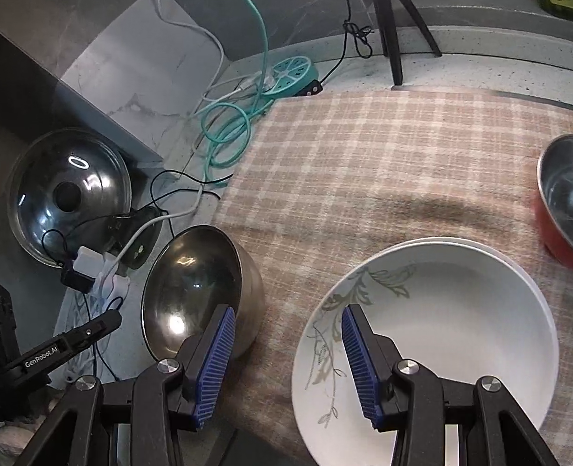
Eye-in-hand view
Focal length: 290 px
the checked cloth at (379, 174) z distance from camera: 27.9 cm
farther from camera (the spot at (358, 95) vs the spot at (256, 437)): the spot at (358, 95)
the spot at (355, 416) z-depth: 17.3 cm
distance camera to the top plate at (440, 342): 17.2 cm
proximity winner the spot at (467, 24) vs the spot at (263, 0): the spot at (467, 24)
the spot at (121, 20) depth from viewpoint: 36.4 cm
